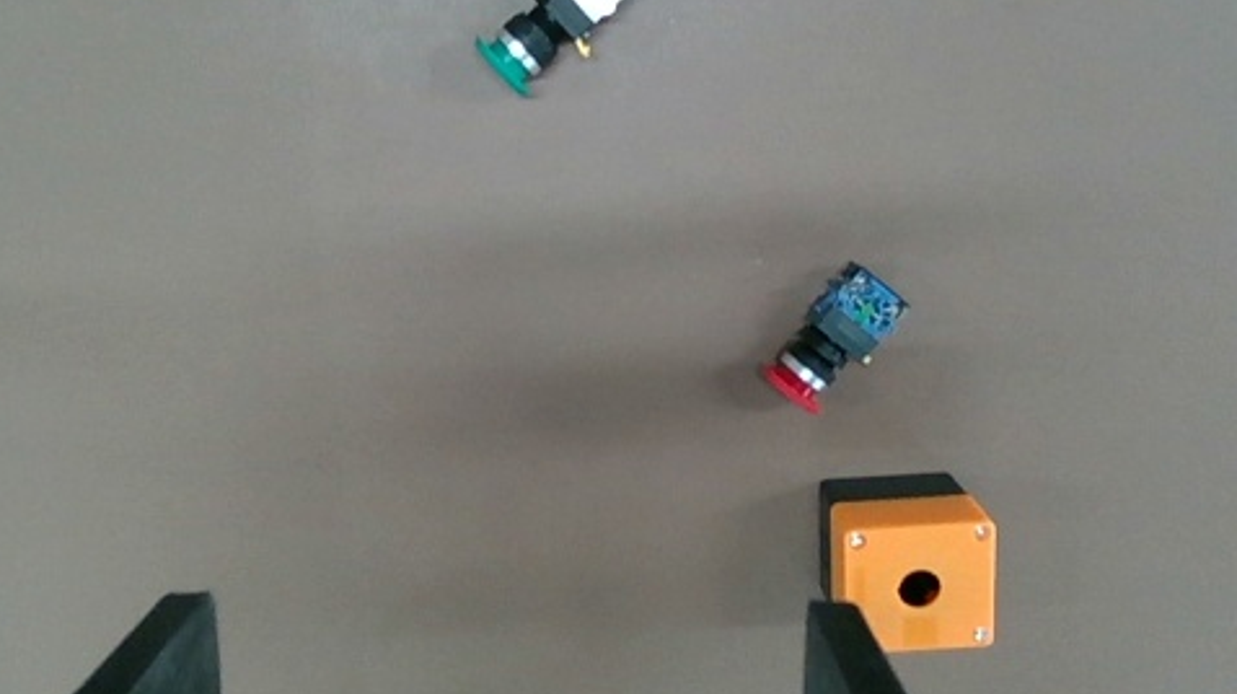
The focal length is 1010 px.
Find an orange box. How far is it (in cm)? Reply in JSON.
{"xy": [909, 545], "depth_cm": 50.7}
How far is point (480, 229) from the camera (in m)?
0.541
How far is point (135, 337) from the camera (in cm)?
55.6
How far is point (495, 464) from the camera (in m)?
0.568
